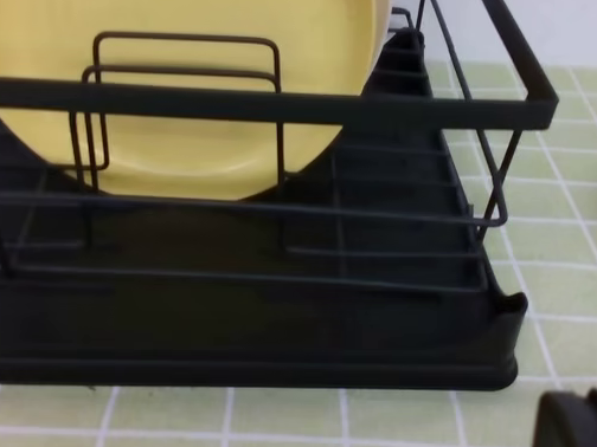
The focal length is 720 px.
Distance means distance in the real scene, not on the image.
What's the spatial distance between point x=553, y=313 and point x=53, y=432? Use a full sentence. The vector from point x=553, y=313 to point x=53, y=432 has a length of 8.8in.
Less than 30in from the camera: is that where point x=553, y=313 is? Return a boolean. true
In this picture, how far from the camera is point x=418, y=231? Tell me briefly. In this image, the depth of point x=418, y=231 is roughly 14.3in.
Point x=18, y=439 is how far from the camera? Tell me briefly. The distance between the lens and point x=18, y=439 is 10.2in.
